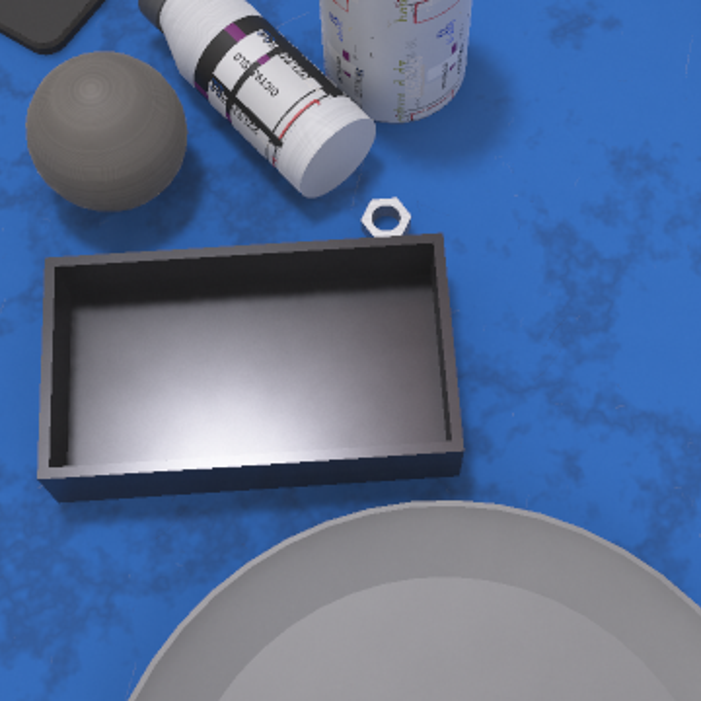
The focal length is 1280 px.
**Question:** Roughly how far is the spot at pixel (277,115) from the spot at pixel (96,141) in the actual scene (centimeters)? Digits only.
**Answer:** 7.8

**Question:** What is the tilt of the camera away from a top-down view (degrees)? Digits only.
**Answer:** 22

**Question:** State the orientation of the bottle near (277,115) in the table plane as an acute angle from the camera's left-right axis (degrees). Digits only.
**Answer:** 48

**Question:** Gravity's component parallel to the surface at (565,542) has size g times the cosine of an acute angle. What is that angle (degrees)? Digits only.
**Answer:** 47

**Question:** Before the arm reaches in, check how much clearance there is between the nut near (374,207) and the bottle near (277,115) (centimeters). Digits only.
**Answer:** 2.0

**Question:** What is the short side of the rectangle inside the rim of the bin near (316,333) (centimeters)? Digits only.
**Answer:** 8.6

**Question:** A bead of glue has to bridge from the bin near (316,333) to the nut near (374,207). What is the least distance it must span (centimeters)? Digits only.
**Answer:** 1.2

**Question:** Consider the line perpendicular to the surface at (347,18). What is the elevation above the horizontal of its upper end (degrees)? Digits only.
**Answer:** 0

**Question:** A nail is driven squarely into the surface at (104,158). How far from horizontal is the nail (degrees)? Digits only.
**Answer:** 39

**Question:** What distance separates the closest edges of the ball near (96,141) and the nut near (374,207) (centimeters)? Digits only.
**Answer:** 8.1

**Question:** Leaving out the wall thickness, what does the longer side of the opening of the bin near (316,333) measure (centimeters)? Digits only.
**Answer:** 15.6

